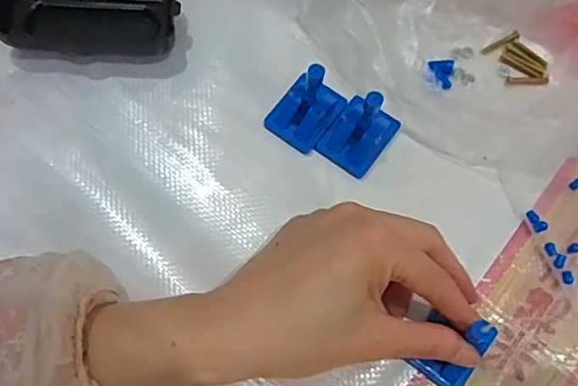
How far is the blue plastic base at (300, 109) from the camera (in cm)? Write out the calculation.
Endpoints: (322, 65), (269, 131)
Actual span ≈ 4.9 cm
Span in the image = √((322 - 269)² + (131 - 65)²) = 85 px
Focal length ≈ 570 px
Distance = focal length × actual span / span in the image = 570 × 4.9 / 85 = 32.9 cm
